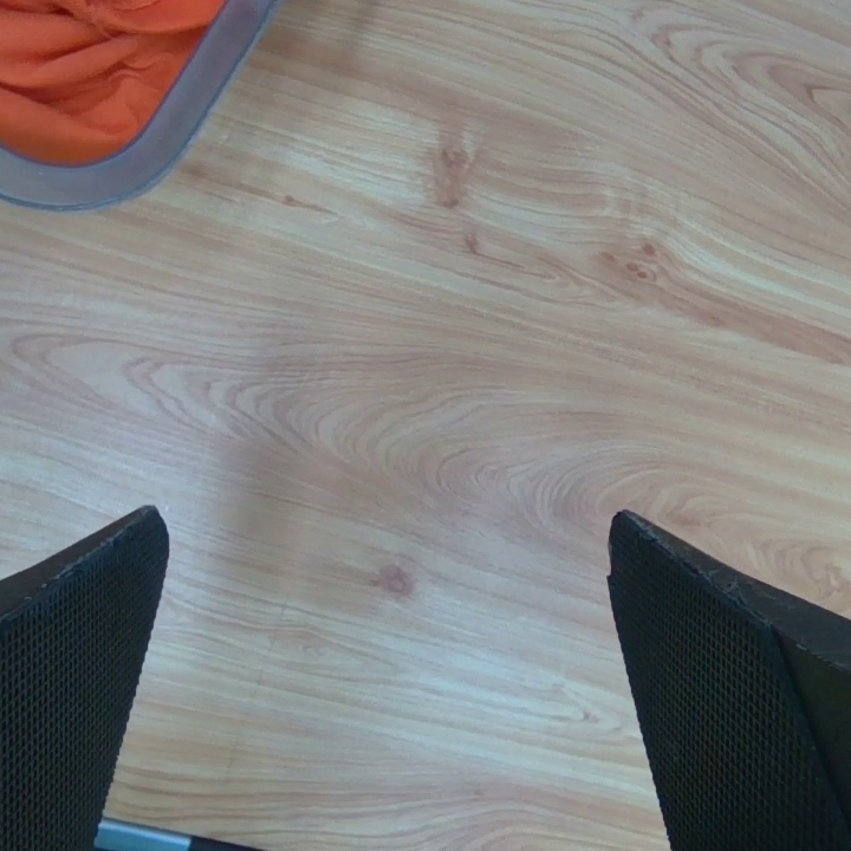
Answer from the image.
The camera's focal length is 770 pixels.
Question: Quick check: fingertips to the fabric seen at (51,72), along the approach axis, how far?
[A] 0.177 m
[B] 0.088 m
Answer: [A]

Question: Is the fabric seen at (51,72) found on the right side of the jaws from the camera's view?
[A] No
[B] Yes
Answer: [A]

